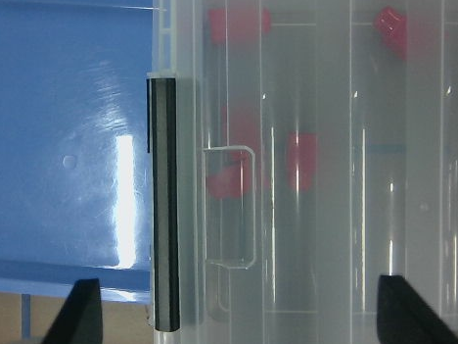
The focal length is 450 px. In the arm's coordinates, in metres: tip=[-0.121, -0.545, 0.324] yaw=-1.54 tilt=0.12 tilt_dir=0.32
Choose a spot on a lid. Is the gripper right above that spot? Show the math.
Lid: pixel (43, 185)
Spot straight below the gripper: (226, 177)
Gap right in the picture: about -0.199 m
Gap up in the picture: about -0.004 m
Picture right, in the arm's axes = (cos(yaw), sin(yaw)) = (cos(-1.54), sin(-1.54)) = (0.031, -1.000)
Picture up, in the arm's axes = (-sin(yaw), cos(yaw)) = (1.000, 0.031)
Move = gap right * picture right + gap up * picture up = -0.199 * (0.031, -1.000) + (-0.004) * (1.000, 0.031) = (-0.010, 0.199) m
Target = tip + move = (-0.121, -0.545) + (-0.010, 0.199) = (-0.131, -0.346) m
Length of the move = sqrt((-0.010)^2 + 0.199^2) = 0.199 m
Lined up (within 0.02 m)? 0.199 >= 0.02, so no
